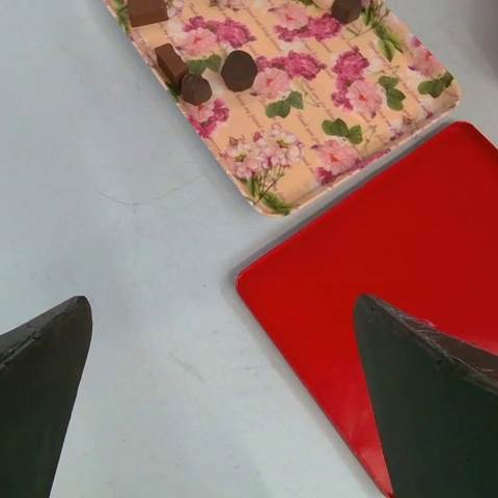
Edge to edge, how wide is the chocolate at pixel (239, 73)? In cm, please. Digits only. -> 3.0
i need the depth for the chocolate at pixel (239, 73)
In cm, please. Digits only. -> 38.3
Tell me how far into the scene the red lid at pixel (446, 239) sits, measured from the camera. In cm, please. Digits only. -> 36.1
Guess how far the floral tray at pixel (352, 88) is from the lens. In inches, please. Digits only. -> 15.7
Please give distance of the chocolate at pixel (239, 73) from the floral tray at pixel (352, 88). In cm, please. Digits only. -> 10.3
